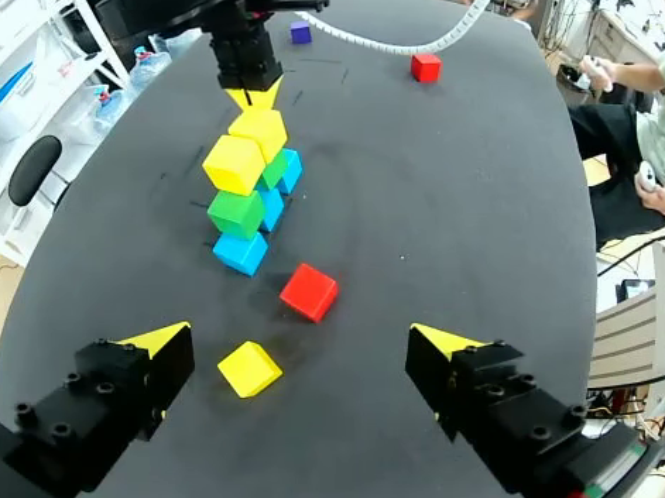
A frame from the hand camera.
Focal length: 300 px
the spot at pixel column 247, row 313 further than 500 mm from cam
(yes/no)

No

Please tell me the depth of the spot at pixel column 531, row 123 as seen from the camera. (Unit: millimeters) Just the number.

302

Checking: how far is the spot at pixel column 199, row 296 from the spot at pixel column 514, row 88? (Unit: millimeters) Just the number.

483

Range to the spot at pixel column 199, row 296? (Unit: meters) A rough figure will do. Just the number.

0.24

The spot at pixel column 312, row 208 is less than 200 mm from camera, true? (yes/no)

No

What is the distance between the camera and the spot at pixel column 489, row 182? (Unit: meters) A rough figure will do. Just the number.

0.27

